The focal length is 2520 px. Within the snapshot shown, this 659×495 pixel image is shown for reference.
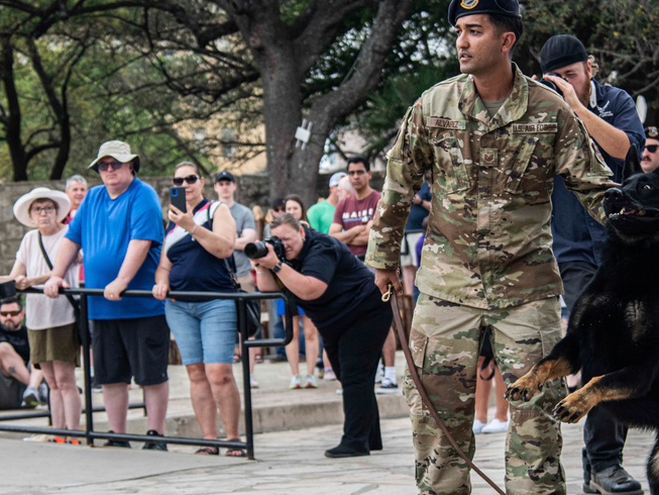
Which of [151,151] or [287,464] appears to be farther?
[151,151]

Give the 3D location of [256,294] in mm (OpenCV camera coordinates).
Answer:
(-456, 295, 15859)

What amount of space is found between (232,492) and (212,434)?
346cm

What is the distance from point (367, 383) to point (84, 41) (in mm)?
37021

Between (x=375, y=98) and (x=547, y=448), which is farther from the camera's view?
(x=375, y=98)

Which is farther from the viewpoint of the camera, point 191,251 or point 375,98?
point 375,98

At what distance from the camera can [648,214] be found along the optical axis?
340 inches

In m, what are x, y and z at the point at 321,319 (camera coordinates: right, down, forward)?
(-0.05, 0.47, 16.42)

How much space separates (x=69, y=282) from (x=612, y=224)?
36.8 feet

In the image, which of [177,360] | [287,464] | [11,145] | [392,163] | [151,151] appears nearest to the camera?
[392,163]

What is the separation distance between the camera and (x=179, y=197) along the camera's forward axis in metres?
16.3

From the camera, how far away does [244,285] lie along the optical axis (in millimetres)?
27562

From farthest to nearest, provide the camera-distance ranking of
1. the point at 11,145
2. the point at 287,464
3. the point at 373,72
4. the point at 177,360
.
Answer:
the point at 11,145 > the point at 373,72 > the point at 177,360 > the point at 287,464

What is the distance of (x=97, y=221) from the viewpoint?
16988 mm

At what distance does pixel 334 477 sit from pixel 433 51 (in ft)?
108

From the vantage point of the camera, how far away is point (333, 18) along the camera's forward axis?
1751 inches

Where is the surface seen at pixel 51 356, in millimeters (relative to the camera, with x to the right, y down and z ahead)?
(-1937, 758, 17658)

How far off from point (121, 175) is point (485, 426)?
11.1 ft

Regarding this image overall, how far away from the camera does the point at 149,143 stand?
6706 cm

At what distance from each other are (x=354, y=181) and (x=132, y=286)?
6.59m

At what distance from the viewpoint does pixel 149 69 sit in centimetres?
6326

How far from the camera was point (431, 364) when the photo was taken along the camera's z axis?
31.5ft

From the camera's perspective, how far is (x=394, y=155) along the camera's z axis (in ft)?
32.2
